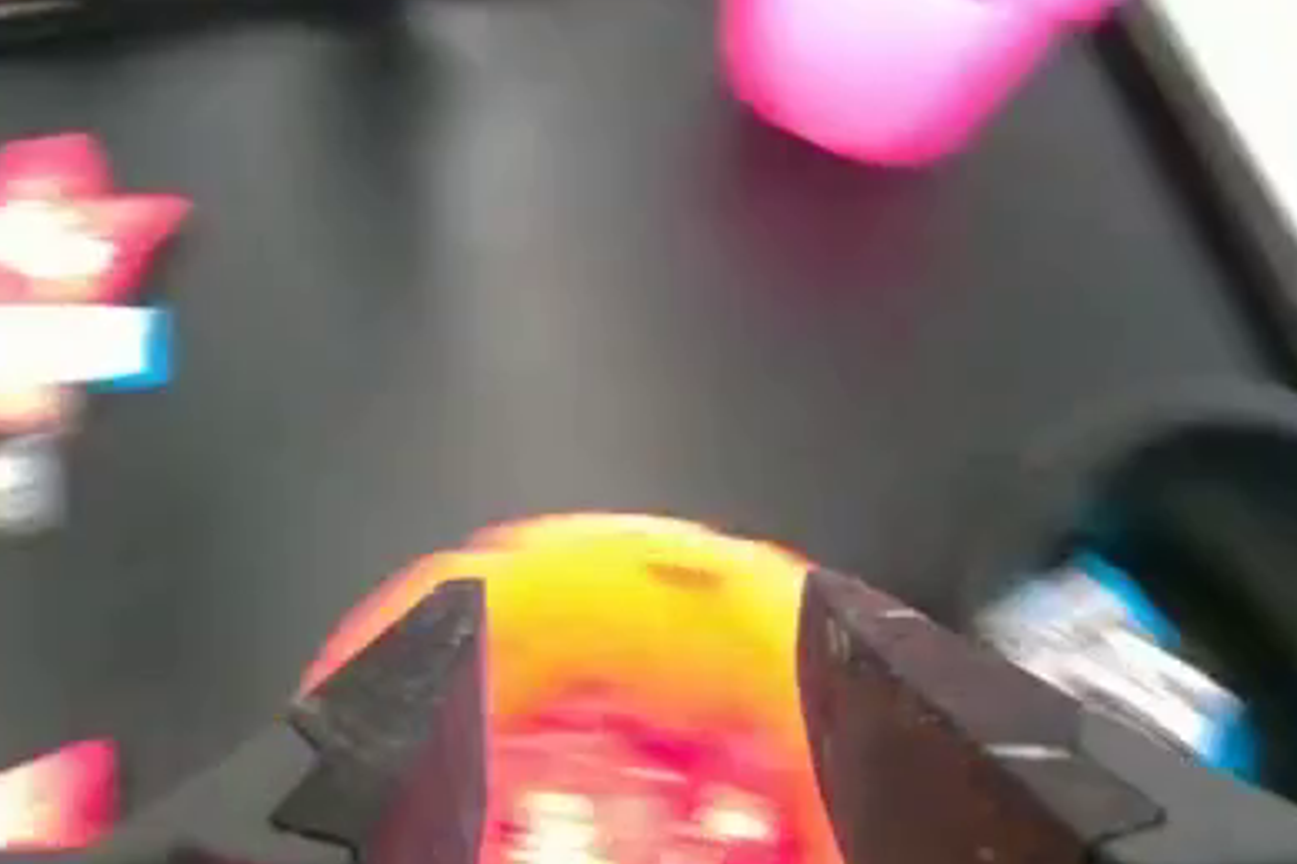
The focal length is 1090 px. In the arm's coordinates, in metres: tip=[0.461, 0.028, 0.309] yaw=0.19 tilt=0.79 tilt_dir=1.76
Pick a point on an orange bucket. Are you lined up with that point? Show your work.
Orange bucket: at (641, 605)
Going straight down, the gripper lands at: (567, 857)
Gap right in the picture ~ 0.022 m
Gap up in the picture ~ 0.070 m
Picture right, in the arm's axes = (cos(yaw), sin(yaw)) = (cos(0.19), sin(0.19)) = (0.982, 0.189)
Picture up, in the arm's axes = (-sin(yaw), cos(yaw)) = (-0.189, 0.982)
Move = gap right * picture right + gap up * picture up = 0.022 * (0.982, 0.189) + 0.070 * (-0.189, 0.982) = (0.008, 0.073) m
Goal = tip + move = (0.461, 0.028) + (0.008, 0.073) = (0.469, 0.101) m
Length of the move = sqrt(0.008**2 + 0.073**2) = 0.073 m
Lined up (within 0.02 m)? 0.073 >= 0.02, so no
